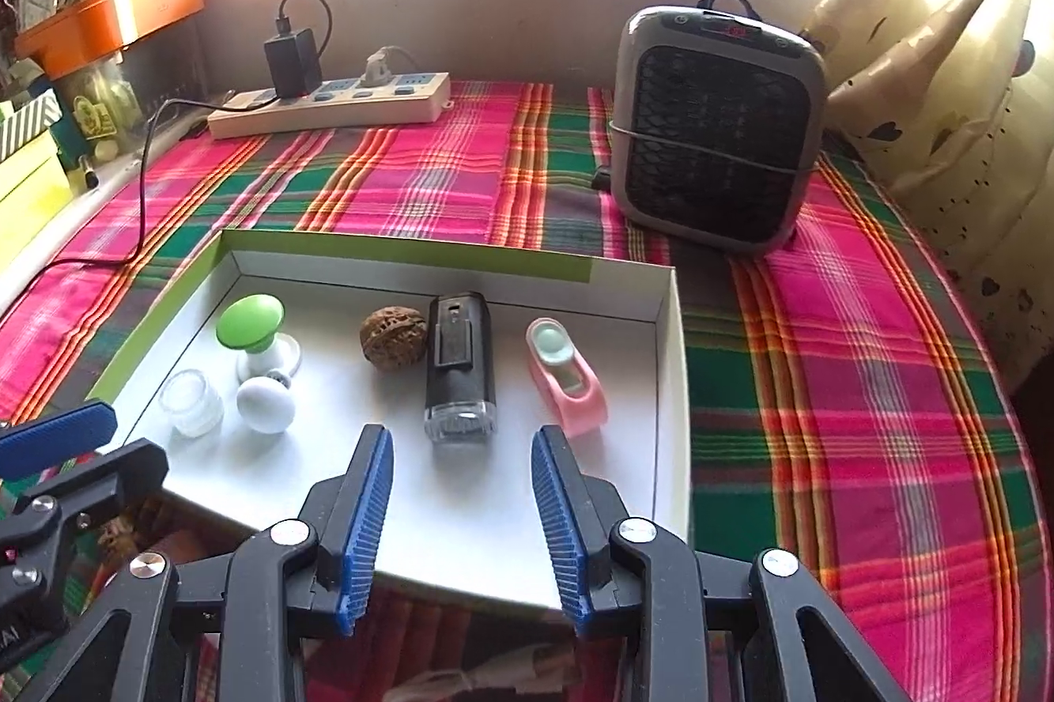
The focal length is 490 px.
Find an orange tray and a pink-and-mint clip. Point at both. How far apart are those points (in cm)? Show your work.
Orange tray: at (129, 9), depth ≈ 37.3 cm
Pink-and-mint clip: at (564, 377), depth ≈ 18.5 cm
Offset in the image plane ≈ 55.3 cm
Depth offset = 37.3 − 18.5 = 18.8 cm
Distance = √(offset in the image plane² + depth offset²) = √(55.3² + 18.8²) = 58.4 cm
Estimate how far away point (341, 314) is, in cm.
24.4
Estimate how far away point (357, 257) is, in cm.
24.1
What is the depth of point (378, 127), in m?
0.414
